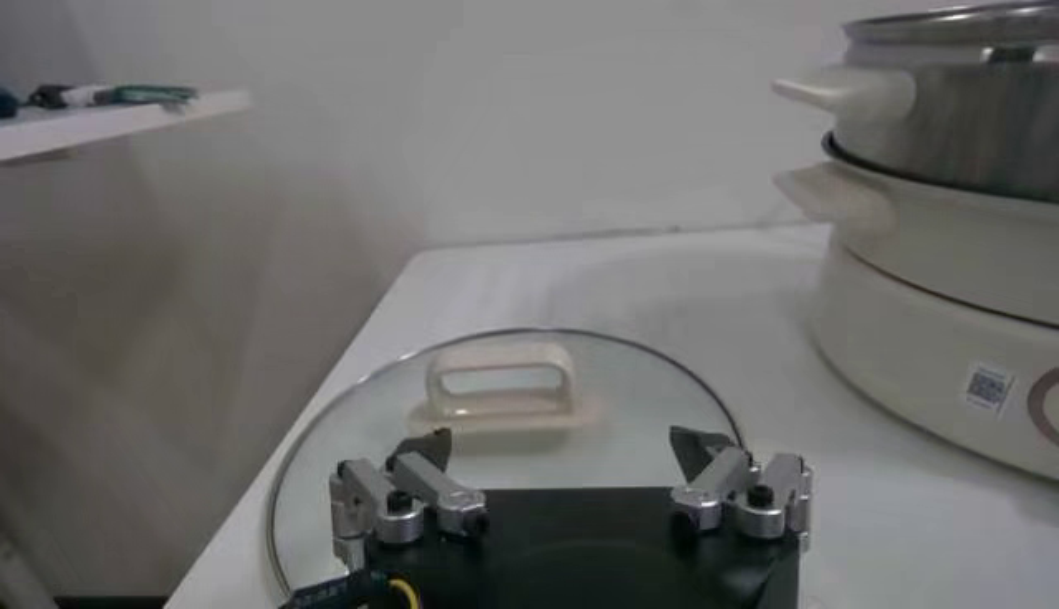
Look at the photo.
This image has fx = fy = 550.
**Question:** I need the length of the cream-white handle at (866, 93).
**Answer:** about 7.9 cm

